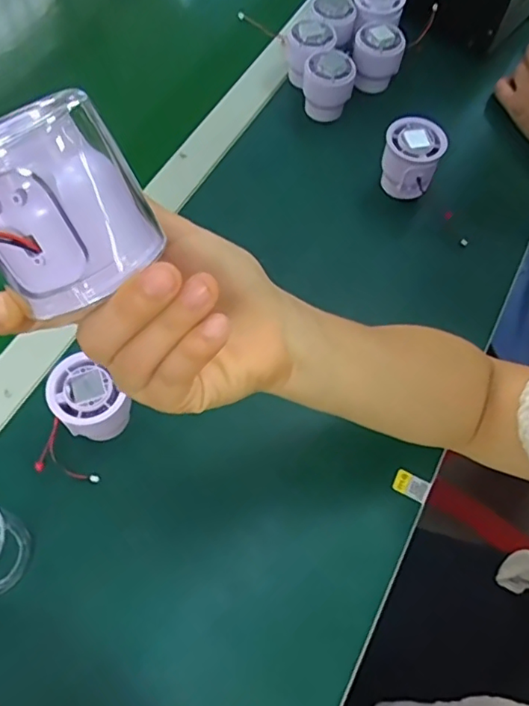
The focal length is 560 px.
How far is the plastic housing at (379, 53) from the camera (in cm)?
58.1
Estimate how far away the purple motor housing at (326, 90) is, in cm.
56.2
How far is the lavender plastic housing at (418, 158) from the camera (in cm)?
52.0
